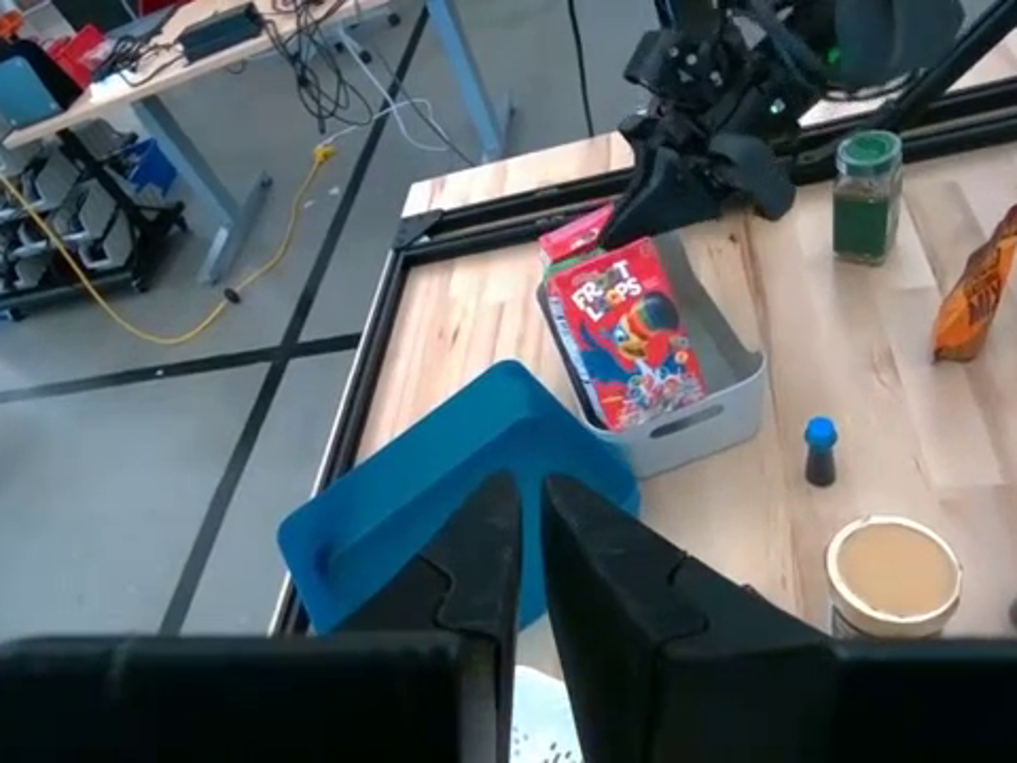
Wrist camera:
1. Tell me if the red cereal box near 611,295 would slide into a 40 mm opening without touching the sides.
No
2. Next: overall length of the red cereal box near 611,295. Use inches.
The true length of the red cereal box near 611,295, not its pixel size, is 4.7 in.
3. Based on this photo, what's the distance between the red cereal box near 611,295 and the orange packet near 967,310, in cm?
The distance of the red cereal box near 611,295 from the orange packet near 967,310 is about 25.6 cm.
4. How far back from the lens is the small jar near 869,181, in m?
Relative to the camera, the small jar near 869,181 sits at a depth of 0.541 m.
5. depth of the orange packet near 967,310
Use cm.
Seen from the camera, the orange packet near 967,310 lies at a depth of 48.1 cm.
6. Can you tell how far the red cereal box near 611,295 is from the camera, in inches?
The camera is separated from the red cereal box near 611,295 by 18.4 in.
